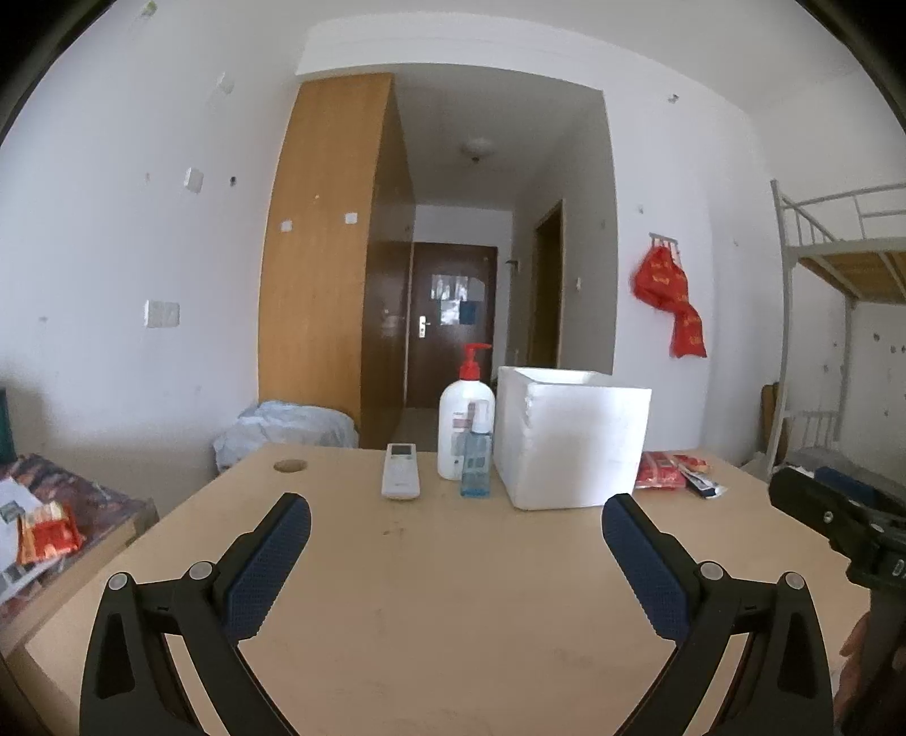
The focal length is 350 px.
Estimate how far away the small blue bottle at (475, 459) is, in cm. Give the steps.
Real size ~ 12.8 cm
Edges: (474, 497), (479, 399)
Size in the image = sqrt((479 - 474)**2 + (497 - 399)**2) = 98 px
Distance = focal length * real size / size in the image = 350 * 12.8 / 98 = 45.7 cm
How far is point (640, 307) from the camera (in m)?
1.57
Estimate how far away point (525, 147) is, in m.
2.29
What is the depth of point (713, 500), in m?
0.40
